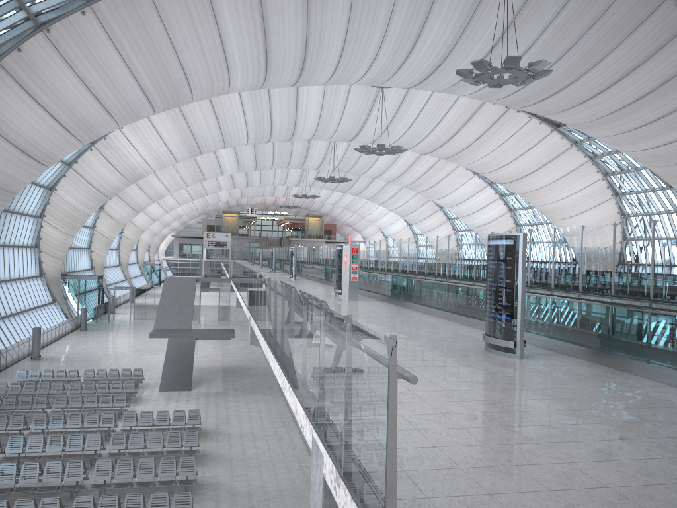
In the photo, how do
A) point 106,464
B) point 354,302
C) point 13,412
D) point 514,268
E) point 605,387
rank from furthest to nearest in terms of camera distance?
point 13,412 → point 354,302 → point 106,464 → point 514,268 → point 605,387

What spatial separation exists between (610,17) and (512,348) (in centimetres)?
2579

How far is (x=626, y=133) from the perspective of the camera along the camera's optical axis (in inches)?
1450

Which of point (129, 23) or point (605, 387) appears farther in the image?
point (129, 23)

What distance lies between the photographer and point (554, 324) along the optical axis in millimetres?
9799

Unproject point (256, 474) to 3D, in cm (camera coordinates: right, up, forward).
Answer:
(-238, -642, 1708)

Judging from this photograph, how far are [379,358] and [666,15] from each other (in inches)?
1257

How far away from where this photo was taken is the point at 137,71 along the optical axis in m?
27.1

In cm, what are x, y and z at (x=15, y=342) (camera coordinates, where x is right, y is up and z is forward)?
(-1915, -523, 3476)

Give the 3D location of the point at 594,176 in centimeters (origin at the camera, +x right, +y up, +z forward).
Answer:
(2207, 669, 5051)

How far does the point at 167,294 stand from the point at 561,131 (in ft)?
112

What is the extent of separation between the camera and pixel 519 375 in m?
7.49

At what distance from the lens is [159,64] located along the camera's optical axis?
89.5 feet

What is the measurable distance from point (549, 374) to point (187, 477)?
1200cm

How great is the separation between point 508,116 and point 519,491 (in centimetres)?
4685

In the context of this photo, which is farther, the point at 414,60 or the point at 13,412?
the point at 414,60

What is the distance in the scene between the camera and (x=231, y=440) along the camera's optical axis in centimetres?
2010

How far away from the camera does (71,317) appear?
48.0 meters

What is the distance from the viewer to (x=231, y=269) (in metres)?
31.9

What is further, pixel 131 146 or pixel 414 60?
pixel 131 146

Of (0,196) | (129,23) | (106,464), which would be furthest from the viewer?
(0,196)

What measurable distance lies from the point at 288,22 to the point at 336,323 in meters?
25.7

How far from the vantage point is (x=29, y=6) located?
2199 centimetres
